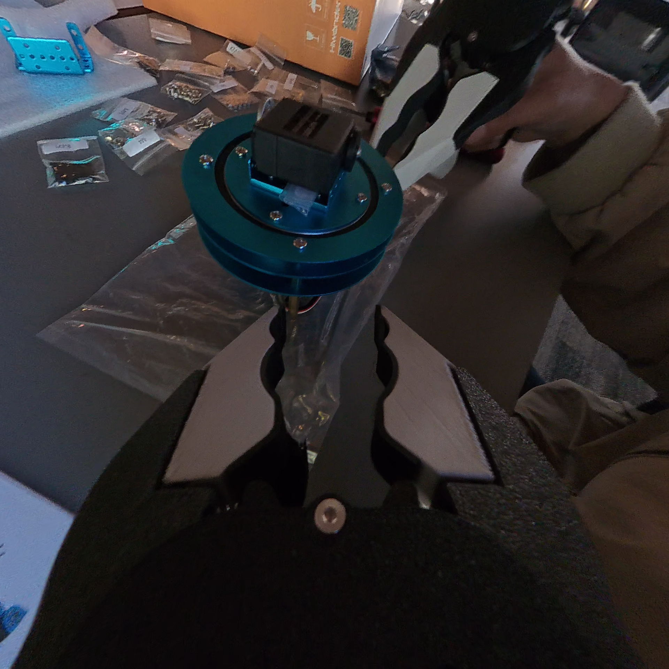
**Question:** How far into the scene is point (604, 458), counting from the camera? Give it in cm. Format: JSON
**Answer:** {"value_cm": 28.2}

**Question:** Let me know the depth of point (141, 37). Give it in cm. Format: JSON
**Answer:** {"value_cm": 31.9}

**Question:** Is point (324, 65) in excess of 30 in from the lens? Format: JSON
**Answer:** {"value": false}

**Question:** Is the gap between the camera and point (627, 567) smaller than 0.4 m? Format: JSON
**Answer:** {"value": true}

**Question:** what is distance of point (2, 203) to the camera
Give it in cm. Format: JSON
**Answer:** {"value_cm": 19.6}

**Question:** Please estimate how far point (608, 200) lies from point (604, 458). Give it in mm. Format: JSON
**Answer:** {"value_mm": 250}

